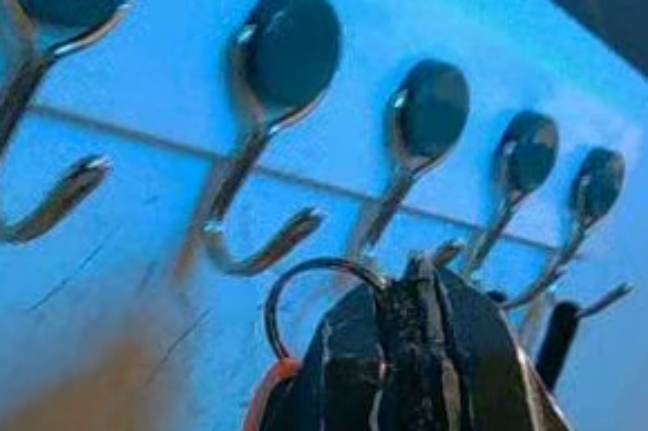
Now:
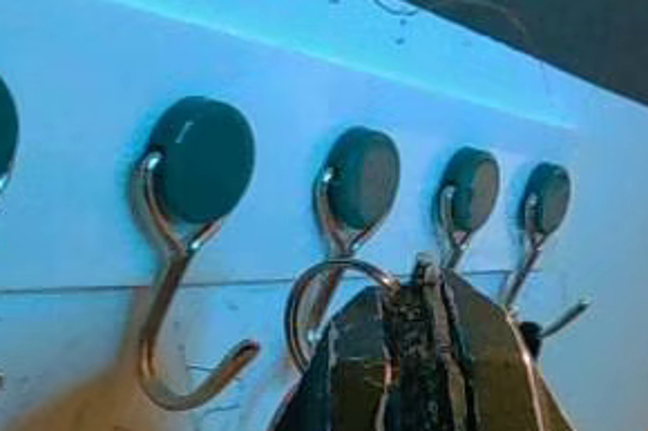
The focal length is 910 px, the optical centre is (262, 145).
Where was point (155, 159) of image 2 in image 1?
[251, 32]
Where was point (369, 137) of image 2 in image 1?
[445, 71]
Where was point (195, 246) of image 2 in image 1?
[274, 131]
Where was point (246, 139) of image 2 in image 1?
[335, 38]
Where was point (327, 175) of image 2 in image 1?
[400, 99]
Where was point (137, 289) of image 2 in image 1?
[217, 158]
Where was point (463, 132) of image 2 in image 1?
[529, 94]
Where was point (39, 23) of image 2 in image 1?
out of view
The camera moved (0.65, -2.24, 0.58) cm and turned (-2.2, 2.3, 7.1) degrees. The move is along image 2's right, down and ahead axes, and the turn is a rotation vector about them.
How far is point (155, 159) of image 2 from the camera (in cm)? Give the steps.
Same point in image 1: (251, 32)
Lens distortion: small
Corrected for the turn = (251, 32) rotated by (2.2, -2.3, -7.1) degrees = (198, 1)
Disparity in y = 1 - 159 = -158 px
Pixels from centre = 1 - 145 = -144 px
Depth = (focal length * move down - pixels from centre * move ahead) / disparity = (910 * (-2.24) - (-144) * 0.58) / (-158) = (-2038.4 - (-83.52)) / (-158) = -1954.88 / (-158) = 12.4 cm
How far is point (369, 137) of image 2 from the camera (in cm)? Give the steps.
Same point in image 1: (445, 71)
Lens distortion: small
Corrected for the turn = (445, 71) rotated by (2.2, -2.3, -7.1) degrees = (395, 17)
Disparity in y = 17 - 137 = -120 px
Pixels from centre = 17 - 145 = -128 px
Depth = (focal length * move down - pixels from centre * move ahead) / disparity = (910 * (-2.24) - (-128) * 0.58) / (-120) = (-2038.4 - (-74.24)) / (-120) = -1964.16 / (-120) = 16.4 cm
